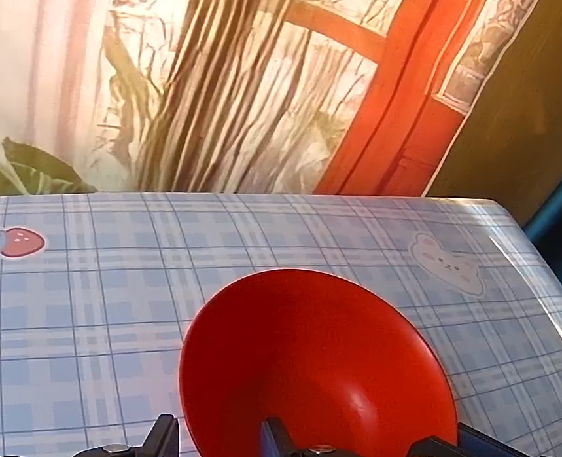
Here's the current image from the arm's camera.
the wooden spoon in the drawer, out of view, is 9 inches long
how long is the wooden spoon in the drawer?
the wooden spoon in the drawer is 9 inches long.

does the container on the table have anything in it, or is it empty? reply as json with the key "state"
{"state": "empty"}

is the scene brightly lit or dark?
brightly lit

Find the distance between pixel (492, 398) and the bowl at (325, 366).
Roughly 4.8 inches

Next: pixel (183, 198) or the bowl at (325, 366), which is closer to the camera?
The bowl at (325, 366)

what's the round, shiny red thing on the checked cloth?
a red bowl

